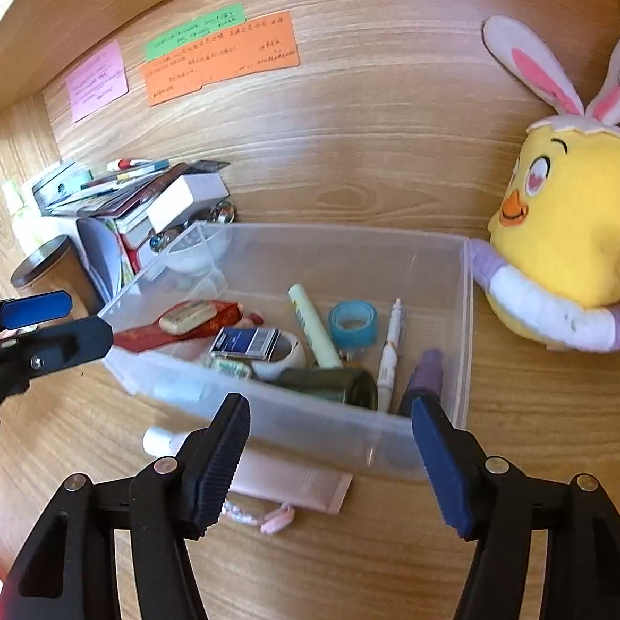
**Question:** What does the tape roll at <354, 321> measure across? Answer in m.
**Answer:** It's about 0.039 m across.

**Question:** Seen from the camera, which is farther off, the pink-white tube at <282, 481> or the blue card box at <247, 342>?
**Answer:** The blue card box is further away.

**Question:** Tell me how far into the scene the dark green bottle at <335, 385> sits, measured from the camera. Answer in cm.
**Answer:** Roughly 18.3 cm.

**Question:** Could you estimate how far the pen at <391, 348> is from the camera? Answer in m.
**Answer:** About 0.237 m from the camera.

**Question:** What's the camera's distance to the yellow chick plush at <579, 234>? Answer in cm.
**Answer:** Maybe 14.5 cm.

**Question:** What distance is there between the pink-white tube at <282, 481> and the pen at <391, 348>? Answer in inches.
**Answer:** Around 4.8 in.

